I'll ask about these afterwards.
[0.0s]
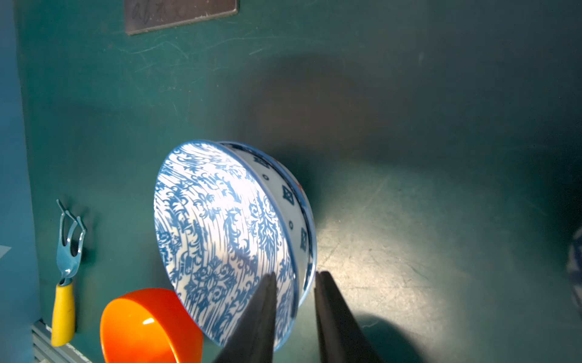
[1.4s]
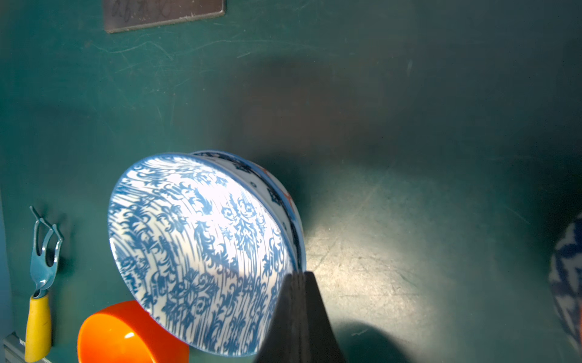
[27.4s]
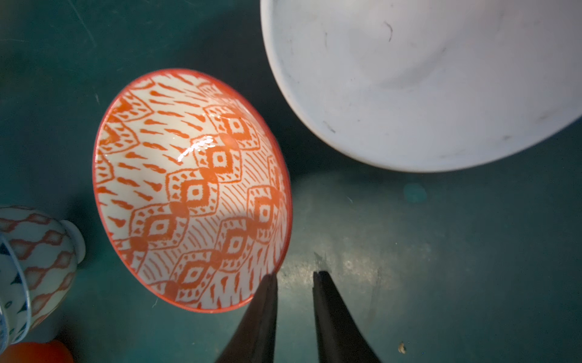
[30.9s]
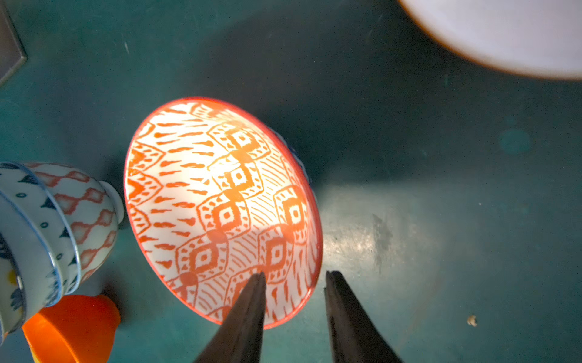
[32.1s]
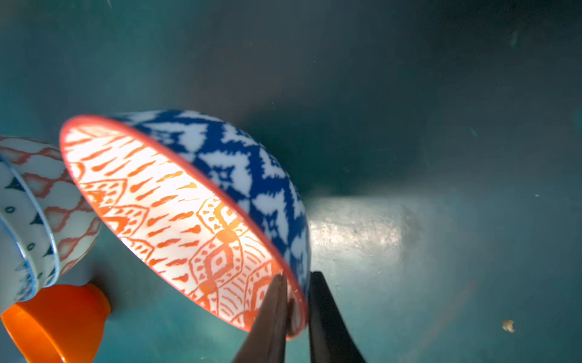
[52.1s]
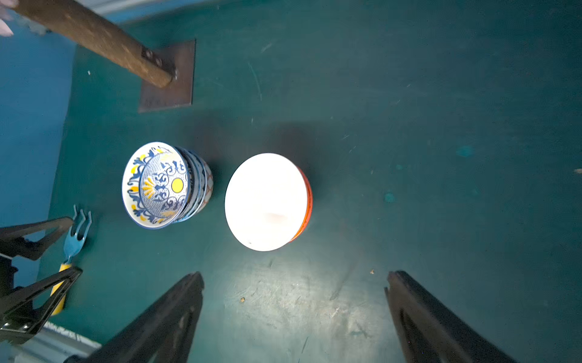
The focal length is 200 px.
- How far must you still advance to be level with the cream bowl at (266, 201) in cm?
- About 16 cm.
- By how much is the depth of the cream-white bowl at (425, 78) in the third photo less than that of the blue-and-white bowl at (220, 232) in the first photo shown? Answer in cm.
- 5 cm.
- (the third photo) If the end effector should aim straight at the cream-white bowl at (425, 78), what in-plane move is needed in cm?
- 6 cm right / 8 cm up.
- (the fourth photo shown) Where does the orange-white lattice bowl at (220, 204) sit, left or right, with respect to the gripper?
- Left.
